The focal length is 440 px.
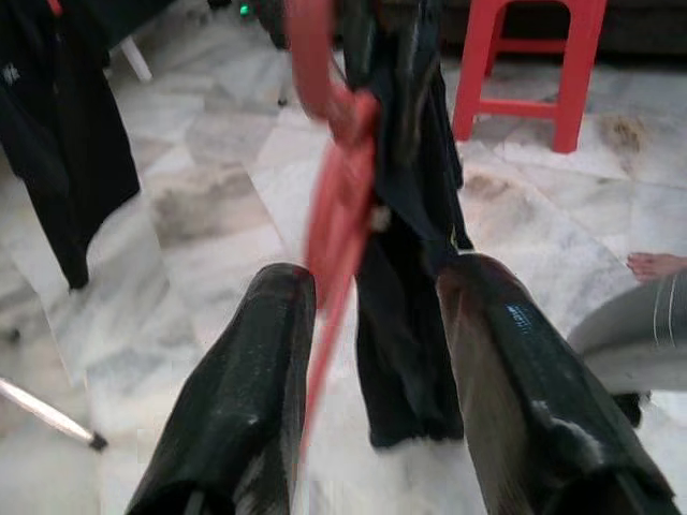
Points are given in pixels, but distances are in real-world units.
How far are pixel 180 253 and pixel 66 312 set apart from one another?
1.021ft

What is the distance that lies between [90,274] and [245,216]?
1.418 ft

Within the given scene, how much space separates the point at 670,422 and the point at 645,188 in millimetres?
559

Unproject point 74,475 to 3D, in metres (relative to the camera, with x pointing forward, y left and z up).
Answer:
(0.821, 0.525, -0.419)

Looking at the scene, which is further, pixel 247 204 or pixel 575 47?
pixel 247 204

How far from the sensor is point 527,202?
105.6cm

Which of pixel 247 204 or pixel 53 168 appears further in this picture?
pixel 247 204

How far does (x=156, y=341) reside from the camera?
96.9 centimetres

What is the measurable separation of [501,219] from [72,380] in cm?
105.1

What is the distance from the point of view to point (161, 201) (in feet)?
4.089

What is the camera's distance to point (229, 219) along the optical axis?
116.3 cm

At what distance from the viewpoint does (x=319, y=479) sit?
2.524 ft

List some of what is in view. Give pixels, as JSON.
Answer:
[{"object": "red stool", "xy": [526, 64]}]

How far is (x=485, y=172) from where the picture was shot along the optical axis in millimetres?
1136

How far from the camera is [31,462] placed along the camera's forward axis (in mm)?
850

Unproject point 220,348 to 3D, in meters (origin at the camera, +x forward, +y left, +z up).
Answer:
(0.066, 0.020, -0.014)

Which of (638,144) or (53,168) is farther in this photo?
(638,144)

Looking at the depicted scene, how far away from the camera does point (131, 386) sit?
0.911 meters
